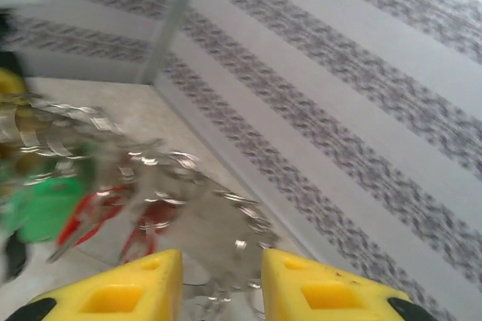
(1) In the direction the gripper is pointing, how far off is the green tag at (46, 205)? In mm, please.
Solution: about 47 mm
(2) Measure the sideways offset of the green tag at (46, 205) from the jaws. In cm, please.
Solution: left by 7.8 cm
